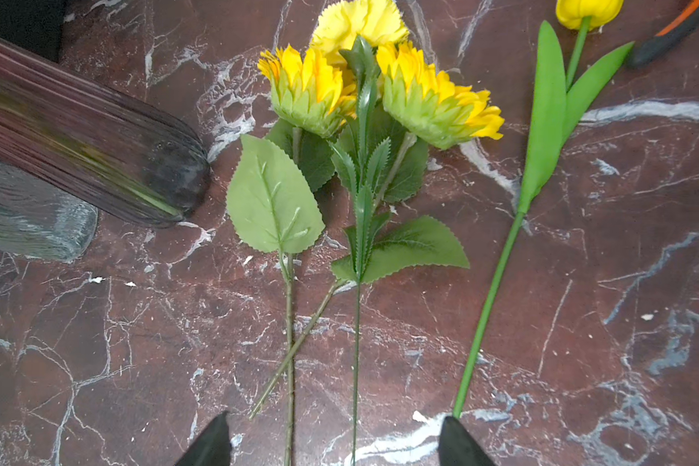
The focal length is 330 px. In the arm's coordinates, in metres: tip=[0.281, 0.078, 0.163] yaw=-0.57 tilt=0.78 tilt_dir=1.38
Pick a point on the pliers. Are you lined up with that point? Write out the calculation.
Pliers: pixel (685, 20)
Spot straight below the gripper: (406, 375)
Offset right in the picture: about 0.179 m
Offset up in the picture: about 0.197 m
Picture right, in the arm's axes = (cos(yaw), sin(yaw)) = (cos(-0.57), sin(-0.57)) = (0.842, -0.540)
Picture up, in the arm's axes = (-sin(yaw), cos(yaw)) = (0.540, 0.842)
Move = offset right * picture right + offset up * picture up = 0.179 * (0.842, -0.540) + 0.197 * (0.540, 0.842) = (0.257, 0.069) m
Target = tip + move = (0.281, 0.078) + (0.257, 0.069) = (0.538, 0.147) m
Length of the move = sqrt(0.257^2 + 0.069^2) = 0.266 m
Lined up (within 0.02 m)? 0.266 >= 0.02, so no
